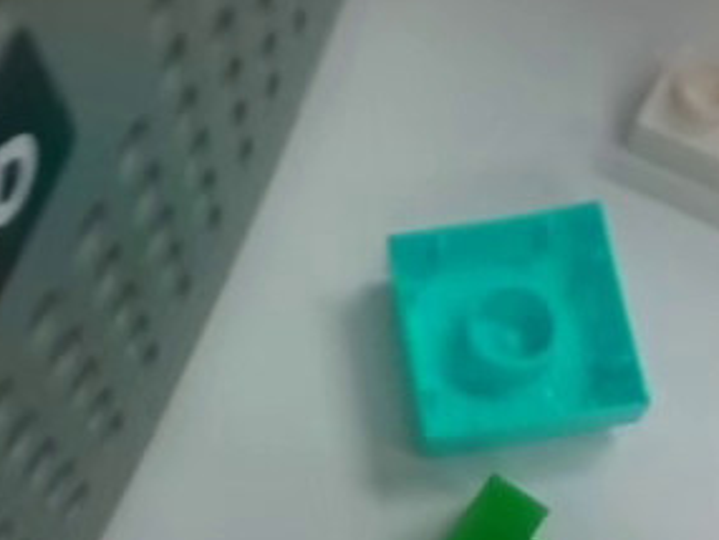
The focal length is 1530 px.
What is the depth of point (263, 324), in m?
0.230
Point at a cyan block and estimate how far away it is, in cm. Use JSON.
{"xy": [513, 314], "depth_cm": 21.9}
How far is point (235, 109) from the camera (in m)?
0.196
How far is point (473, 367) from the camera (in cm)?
21.7
